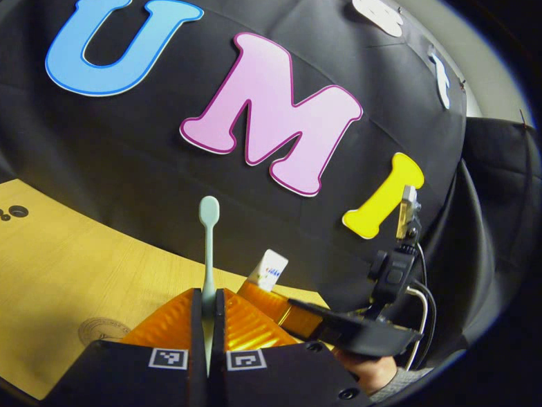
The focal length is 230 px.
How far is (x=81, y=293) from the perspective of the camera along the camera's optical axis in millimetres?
250

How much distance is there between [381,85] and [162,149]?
2.020 feet

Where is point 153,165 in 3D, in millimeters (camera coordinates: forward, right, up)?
(411, -243, 91)

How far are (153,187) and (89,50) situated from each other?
39.5 cm

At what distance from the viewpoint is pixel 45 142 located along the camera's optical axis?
29.0cm

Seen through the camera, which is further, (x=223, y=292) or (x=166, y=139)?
(x=166, y=139)

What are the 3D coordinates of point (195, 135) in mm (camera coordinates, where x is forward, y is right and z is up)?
(404, -146, 156)

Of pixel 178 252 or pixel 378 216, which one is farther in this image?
pixel 378 216

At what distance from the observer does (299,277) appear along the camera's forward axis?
68.4cm

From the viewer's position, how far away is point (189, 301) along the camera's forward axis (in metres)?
0.111

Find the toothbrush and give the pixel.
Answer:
[209,243]

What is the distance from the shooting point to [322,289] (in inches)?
29.51

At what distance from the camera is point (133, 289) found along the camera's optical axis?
0.348 metres

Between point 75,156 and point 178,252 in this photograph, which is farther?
point 178,252

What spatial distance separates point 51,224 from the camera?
1.061ft

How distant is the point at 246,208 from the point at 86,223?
0.428 m

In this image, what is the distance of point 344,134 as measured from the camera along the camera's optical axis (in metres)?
0.503

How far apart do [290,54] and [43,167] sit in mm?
669
